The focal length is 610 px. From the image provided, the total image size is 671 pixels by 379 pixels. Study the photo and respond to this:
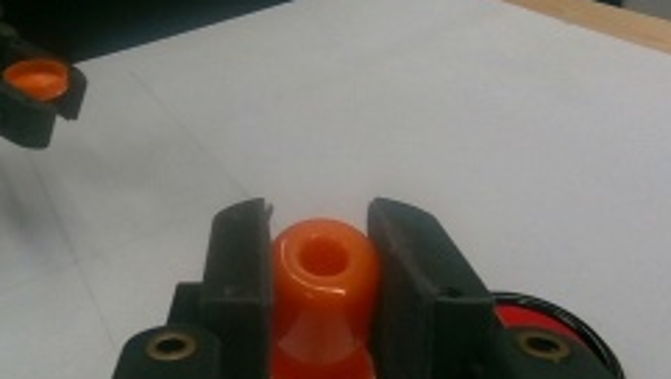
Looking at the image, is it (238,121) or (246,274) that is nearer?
(246,274)

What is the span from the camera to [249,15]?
20.68 inches

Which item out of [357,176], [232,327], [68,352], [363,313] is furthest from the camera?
[357,176]

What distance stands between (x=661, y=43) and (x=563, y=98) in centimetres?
14.9

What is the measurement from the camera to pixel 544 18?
0.484 meters

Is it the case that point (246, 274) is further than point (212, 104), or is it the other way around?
point (212, 104)

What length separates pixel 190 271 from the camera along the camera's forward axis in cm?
26.9

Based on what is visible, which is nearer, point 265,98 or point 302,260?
point 302,260

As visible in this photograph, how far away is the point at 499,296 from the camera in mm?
232

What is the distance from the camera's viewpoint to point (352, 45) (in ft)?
1.519

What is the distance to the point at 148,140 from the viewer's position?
1.200ft

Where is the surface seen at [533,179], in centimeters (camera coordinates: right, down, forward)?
(9.7, -0.4, 31.5)

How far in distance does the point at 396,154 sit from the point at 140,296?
0.523ft

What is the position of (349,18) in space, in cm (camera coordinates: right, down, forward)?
(1.0, -14.0, 50.7)

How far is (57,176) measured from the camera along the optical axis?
13.27 inches

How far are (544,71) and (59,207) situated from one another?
31.0 centimetres

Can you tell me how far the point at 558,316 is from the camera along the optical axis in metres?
0.222

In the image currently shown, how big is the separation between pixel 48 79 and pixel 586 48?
0.347 meters

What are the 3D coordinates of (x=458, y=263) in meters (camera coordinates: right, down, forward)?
(0.016, 0.010, 0.083)

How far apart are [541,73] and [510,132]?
0.078 metres

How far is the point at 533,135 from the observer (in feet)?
1.145

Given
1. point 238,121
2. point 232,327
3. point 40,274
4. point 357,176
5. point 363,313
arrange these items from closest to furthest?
point 232,327
point 363,313
point 40,274
point 357,176
point 238,121

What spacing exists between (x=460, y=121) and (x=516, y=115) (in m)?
0.032
